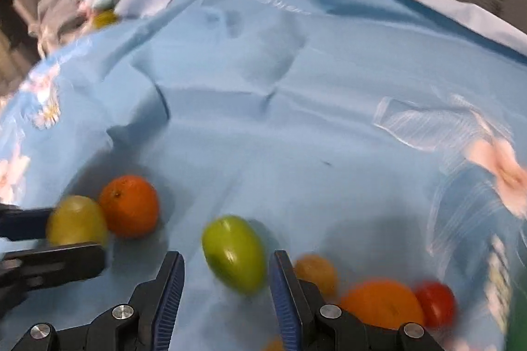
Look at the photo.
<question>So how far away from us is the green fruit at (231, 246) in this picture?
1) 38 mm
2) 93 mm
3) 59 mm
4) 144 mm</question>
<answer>4</answer>
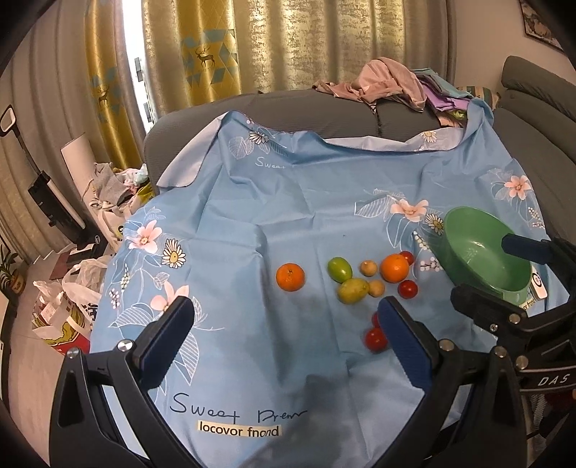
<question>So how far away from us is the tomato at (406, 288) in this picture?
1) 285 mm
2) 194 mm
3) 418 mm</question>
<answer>1</answer>
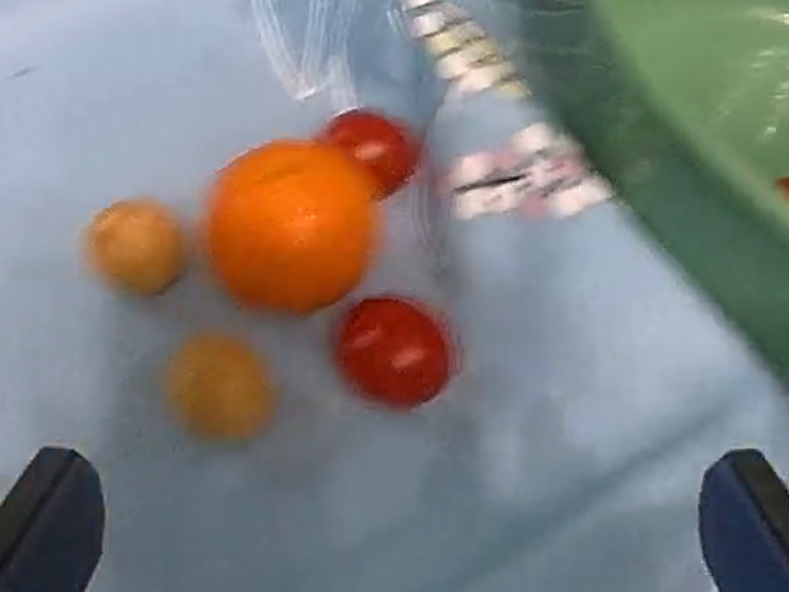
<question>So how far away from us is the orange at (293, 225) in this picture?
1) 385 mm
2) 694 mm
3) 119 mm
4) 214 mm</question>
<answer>4</answer>
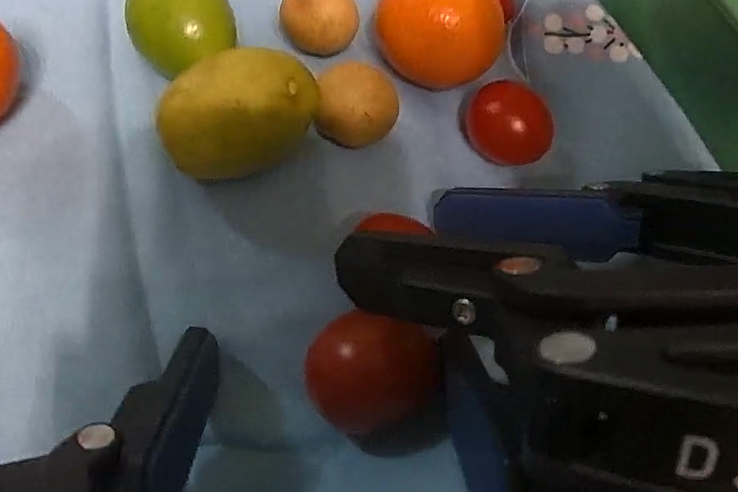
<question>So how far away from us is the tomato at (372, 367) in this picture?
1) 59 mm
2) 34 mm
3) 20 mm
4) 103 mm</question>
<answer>4</answer>
